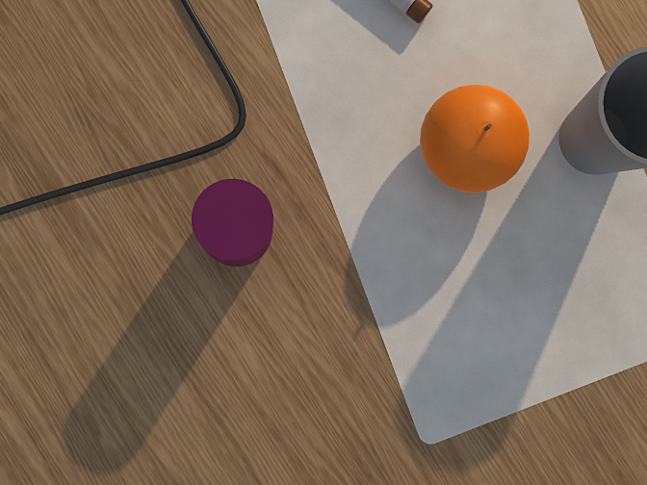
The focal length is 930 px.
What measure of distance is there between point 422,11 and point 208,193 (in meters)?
0.20

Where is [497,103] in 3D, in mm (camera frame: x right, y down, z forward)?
(107, -86, 575)

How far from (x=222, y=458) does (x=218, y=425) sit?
2.1 cm

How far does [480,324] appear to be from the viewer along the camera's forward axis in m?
0.62

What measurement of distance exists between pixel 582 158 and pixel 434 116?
0.10 meters

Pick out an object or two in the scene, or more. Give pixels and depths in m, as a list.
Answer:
- cup (641,114): 0.611 m
- cylinder (233,221): 0.544 m

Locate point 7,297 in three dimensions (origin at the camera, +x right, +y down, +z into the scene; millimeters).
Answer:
(-208, 36, 607)

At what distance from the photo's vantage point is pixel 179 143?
62.1 cm

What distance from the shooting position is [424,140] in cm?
59.1

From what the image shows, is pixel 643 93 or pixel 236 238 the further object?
pixel 643 93

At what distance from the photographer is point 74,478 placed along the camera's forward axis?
1.970ft

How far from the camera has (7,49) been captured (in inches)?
24.37

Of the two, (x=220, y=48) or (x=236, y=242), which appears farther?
(x=220, y=48)

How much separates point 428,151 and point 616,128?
0.14m

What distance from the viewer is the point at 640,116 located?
0.61 m

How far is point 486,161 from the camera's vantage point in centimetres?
57.2

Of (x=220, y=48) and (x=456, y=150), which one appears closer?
(x=456, y=150)

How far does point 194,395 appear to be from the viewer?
0.61 metres
